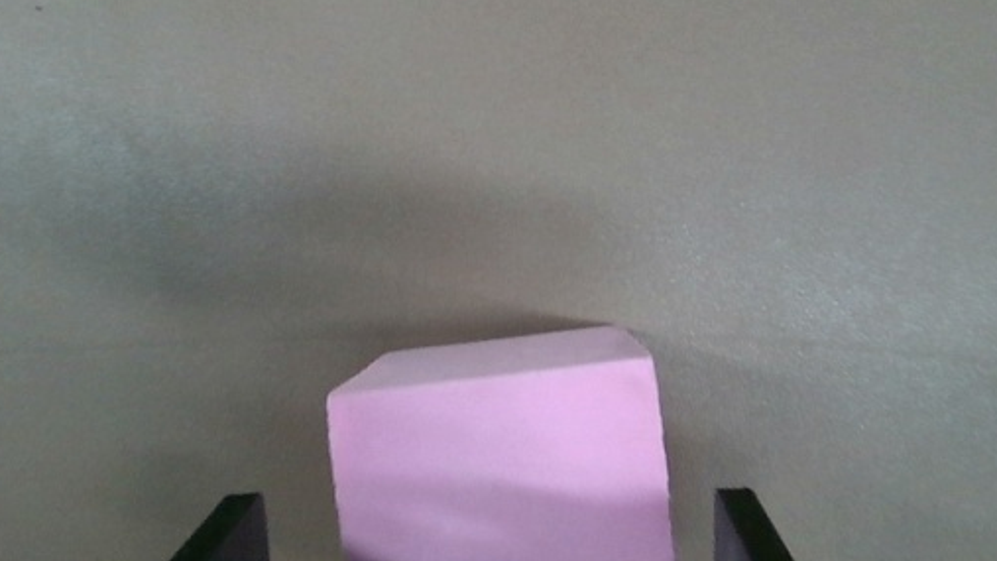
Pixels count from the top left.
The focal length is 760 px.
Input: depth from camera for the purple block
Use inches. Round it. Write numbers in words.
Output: six inches
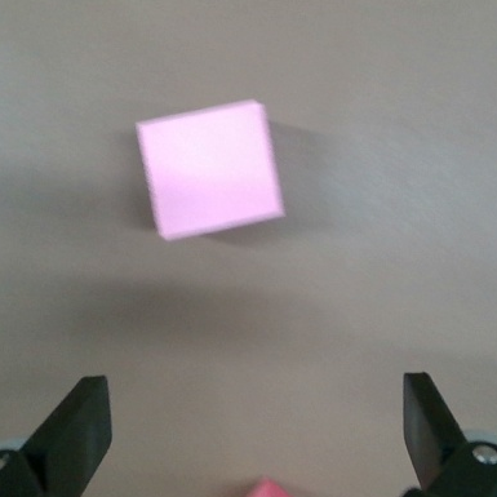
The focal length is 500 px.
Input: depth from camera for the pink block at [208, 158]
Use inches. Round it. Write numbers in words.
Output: ten inches
